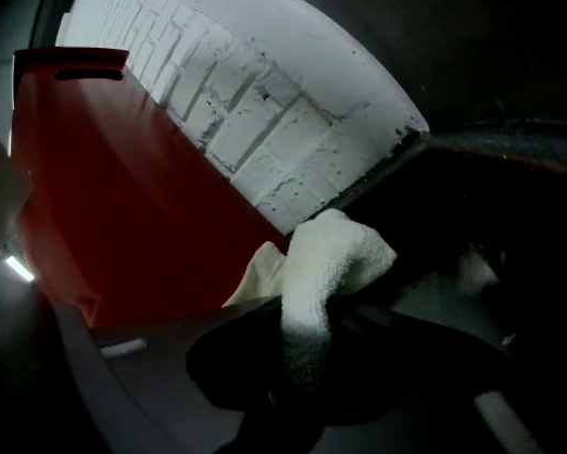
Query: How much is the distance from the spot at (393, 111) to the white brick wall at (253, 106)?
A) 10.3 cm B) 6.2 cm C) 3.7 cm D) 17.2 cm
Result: D
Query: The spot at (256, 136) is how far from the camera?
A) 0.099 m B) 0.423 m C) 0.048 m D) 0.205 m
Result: D
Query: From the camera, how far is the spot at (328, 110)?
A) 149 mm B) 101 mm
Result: A
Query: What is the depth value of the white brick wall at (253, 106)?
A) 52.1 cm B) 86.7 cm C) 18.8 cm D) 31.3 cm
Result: C
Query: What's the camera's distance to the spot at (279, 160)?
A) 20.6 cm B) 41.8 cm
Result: A
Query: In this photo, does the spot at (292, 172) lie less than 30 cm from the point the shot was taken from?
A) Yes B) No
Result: A
